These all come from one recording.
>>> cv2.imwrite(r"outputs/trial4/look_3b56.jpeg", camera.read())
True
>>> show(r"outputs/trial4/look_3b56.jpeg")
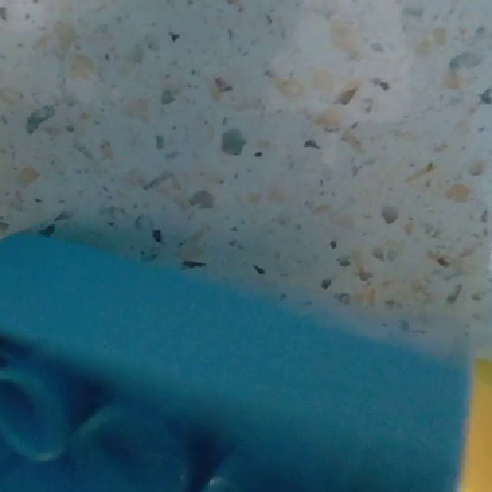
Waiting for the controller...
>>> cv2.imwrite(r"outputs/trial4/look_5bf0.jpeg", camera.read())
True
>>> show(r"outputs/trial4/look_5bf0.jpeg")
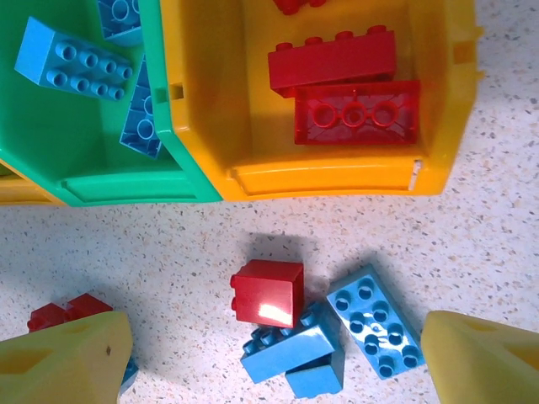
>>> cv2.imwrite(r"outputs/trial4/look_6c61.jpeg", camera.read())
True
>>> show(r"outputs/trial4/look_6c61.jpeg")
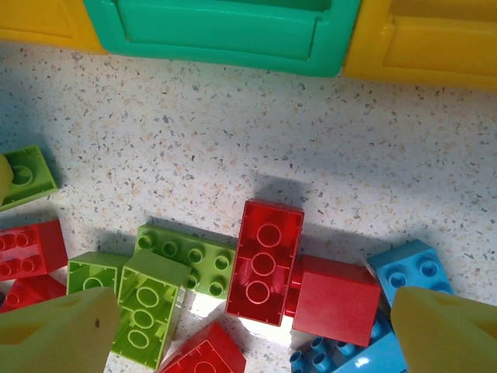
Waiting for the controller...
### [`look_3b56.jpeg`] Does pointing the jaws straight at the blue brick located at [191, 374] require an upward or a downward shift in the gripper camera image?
up

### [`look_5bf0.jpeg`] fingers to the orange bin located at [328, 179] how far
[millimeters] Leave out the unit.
97

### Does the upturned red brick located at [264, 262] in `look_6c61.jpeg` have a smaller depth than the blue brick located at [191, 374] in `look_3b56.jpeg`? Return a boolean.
False

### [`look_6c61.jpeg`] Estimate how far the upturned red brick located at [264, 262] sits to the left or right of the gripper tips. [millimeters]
right 6

